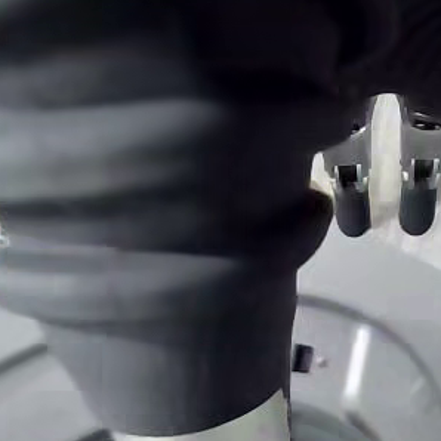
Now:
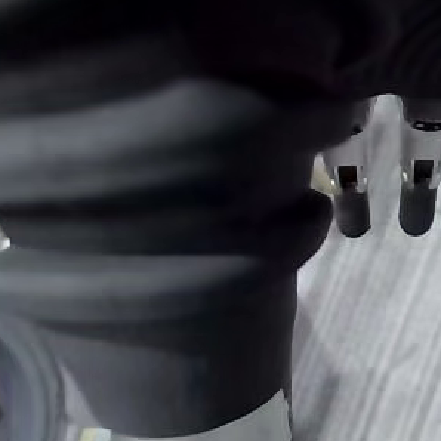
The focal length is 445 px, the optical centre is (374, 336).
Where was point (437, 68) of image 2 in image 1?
on the gripper
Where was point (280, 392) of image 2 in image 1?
on the gripper
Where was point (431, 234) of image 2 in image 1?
out of view
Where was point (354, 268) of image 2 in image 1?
out of view
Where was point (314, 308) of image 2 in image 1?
out of view
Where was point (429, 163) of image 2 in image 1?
on the gripper
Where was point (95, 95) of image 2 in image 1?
on the gripper
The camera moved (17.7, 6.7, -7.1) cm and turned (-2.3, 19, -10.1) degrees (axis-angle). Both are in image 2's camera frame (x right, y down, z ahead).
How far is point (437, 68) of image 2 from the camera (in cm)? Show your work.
Same point in image 1: it moves with the camera, so can't triangulate
Depth ≈ 6.2 cm
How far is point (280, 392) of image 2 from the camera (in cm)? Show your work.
Same point in image 1: it moves with the camera, so can't triangulate
Depth ≈ 7.6 cm
